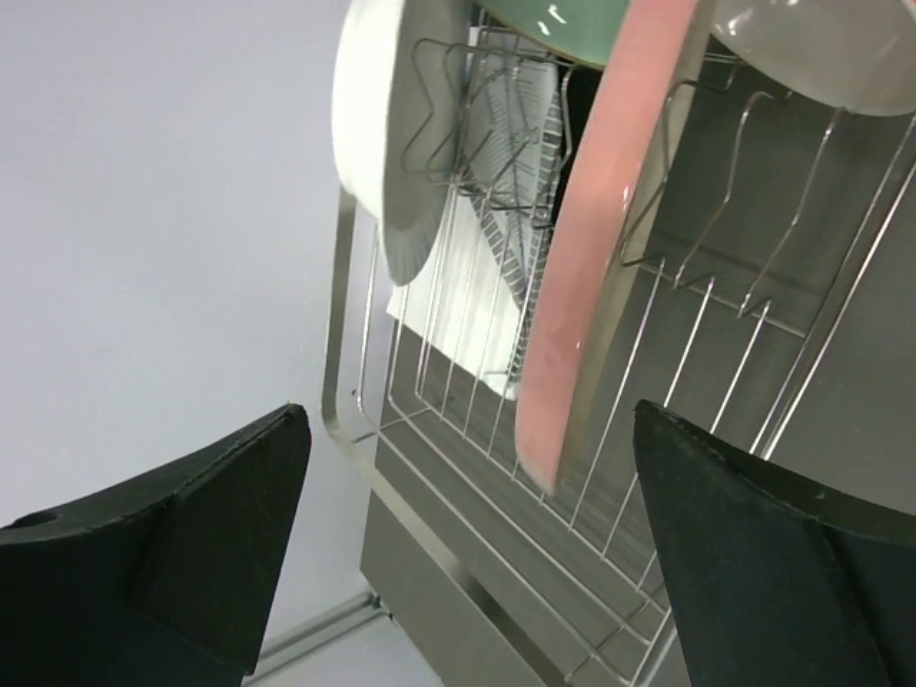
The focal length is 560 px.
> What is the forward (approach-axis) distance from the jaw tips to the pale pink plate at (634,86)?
About 49 mm.
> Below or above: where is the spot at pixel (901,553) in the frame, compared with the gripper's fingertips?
In the frame, the spot at pixel (901,553) is below the gripper's fingertips.
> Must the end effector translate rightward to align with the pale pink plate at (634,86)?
yes
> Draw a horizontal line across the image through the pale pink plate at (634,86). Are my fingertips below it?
Yes.
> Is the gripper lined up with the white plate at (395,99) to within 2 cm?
no
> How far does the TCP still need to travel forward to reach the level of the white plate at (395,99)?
Still 159 mm.
